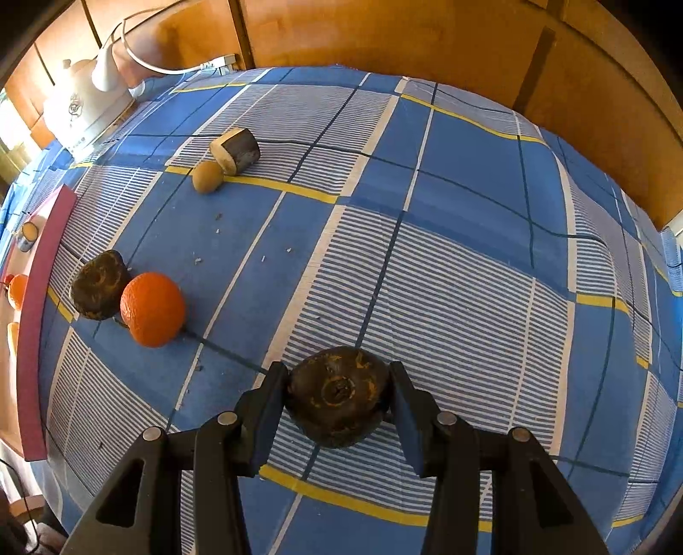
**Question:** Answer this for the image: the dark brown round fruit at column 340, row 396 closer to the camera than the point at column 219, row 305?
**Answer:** Yes.

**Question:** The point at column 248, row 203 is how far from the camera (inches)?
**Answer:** 6.3 inches.

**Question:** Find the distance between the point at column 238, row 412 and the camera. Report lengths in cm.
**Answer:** 7.8 centimeters.

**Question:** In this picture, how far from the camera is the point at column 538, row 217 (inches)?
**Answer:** 5.9 inches.

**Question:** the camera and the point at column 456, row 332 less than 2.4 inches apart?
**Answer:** No.

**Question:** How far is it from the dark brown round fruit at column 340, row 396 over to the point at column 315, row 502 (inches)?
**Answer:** 2.4 inches.

